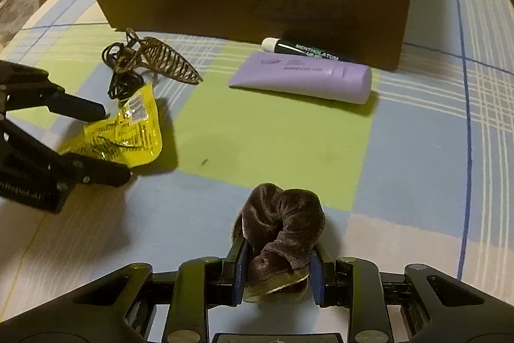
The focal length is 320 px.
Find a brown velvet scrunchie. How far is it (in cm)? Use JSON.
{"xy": [281, 225], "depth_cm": 13.9}
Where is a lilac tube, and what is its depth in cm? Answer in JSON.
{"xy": [321, 78], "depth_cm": 21.8}
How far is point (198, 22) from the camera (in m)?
0.28
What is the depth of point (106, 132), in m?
0.22
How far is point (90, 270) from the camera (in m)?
0.19
